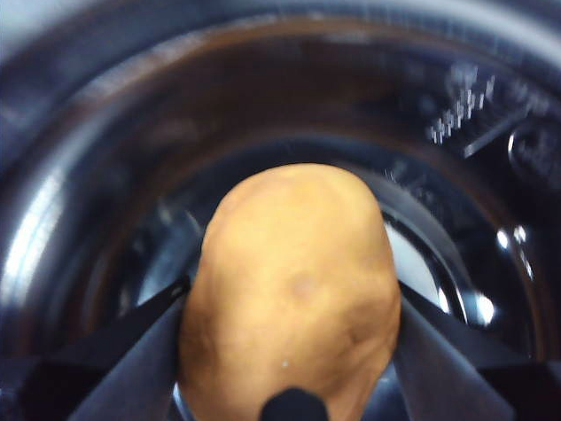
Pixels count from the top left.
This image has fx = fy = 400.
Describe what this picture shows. A gripper is around an orange-tan, potato-like object above a shiny, round metal container.
the potato at (293, 255) or the pot at (96, 183) nearer to camera
Tell me briefly. The potato is nearer the lens.
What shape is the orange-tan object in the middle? A rounded, lumpy oval
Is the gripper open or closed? It looks closed around an object.
Estimate the true distance between the potato at (293, 255) and the pot at (96, 183). Answer in inches. Tell me briefly. 3.9 inches or so.
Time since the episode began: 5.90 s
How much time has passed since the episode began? 5.90 s
Estimate the distance from the camera to pixel (481, 72). Answer in inches. Tell me briefly. Pixel (481, 72) sits about 4.7 inches away.
